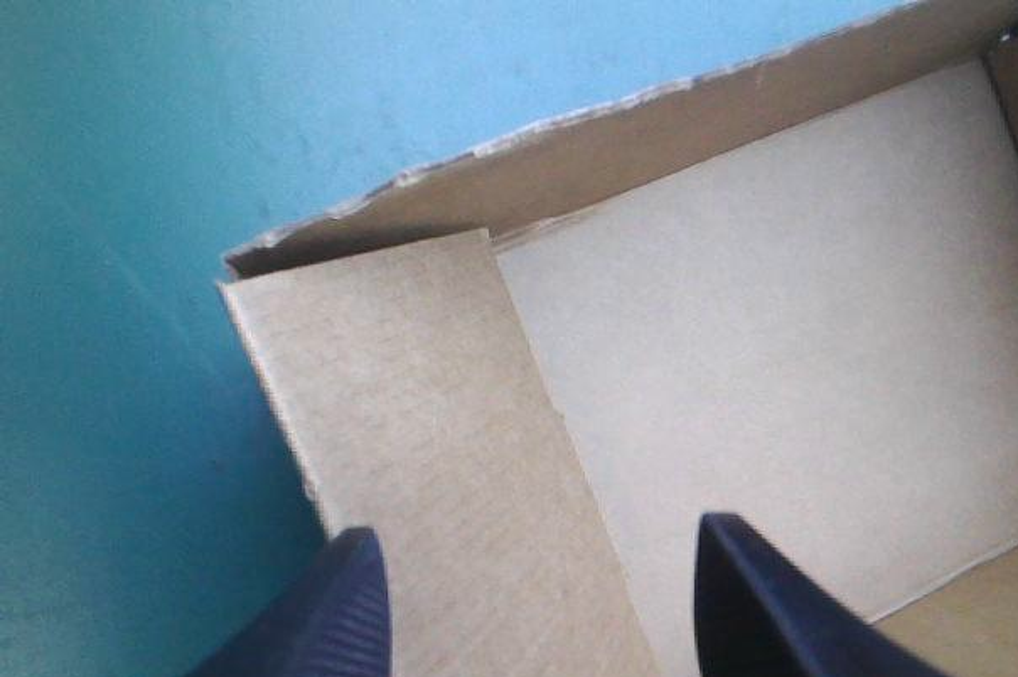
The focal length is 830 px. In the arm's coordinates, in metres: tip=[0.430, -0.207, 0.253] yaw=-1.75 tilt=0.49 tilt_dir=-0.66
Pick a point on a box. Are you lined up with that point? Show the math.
Box: at (762, 290)
Where the gripper would land: (425, 494)
Offset right in the picture ≈ 0.118 m
Offset up in the picture ≈ 0.066 m
Picture right, in the arm's axes = (cos(yaw), sin(yaw)) = (cos(-1.75), sin(-1.75)) = (-0.178, -0.984)
Picture up, in the arm's axes = (-sin(yaw), cos(yaw)) = (0.984, -0.178)
Move = offset right * picture right + offset up * picture up = 0.118 * (-0.178, -0.984) + 0.066 * (0.984, -0.178) = (0.044, -0.128) m
New position = tip + move = (0.430, -0.207) + (0.044, -0.128) = (0.474, -0.335) m
Length of the move = sqrt(0.044^2 + (-0.128)^2) = 0.135 m
Lined up (within 0.02 m)? 0.135 >= 0.02, so no
